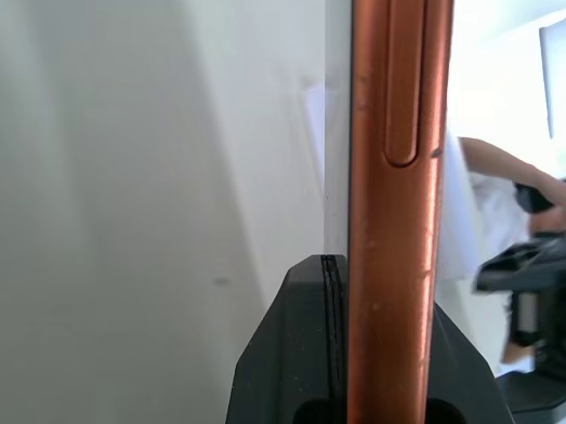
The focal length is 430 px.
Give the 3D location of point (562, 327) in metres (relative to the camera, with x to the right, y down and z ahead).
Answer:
(0.133, 0.055, 0.195)

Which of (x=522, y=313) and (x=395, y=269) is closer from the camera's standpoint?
(x=395, y=269)

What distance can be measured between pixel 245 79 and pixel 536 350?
19.4 centimetres

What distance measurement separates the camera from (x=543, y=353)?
0.201m

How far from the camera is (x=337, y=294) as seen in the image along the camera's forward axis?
0.236ft

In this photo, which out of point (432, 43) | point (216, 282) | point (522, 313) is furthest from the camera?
point (522, 313)

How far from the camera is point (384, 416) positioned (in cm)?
5.4

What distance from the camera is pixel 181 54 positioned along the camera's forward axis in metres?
0.171

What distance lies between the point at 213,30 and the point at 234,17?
0.021 m

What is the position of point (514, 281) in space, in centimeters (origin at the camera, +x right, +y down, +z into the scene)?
(9.8, 3.0, 17.5)

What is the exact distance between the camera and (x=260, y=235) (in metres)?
0.181

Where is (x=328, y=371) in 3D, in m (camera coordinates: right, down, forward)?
(0.007, 0.023, 0.061)

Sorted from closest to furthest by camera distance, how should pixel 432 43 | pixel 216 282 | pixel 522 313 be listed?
pixel 432 43, pixel 216 282, pixel 522 313

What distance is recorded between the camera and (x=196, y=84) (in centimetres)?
17.4

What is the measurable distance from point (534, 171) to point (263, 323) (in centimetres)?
99.1

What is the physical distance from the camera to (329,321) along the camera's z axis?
6.7cm

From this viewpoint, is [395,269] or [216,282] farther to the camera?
[216,282]

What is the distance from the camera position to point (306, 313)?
2.72 inches

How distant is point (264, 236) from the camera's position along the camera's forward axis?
18.3 cm

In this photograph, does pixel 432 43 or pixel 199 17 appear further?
pixel 199 17

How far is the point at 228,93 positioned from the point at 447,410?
0.526 ft

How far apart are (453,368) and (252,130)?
0.152m
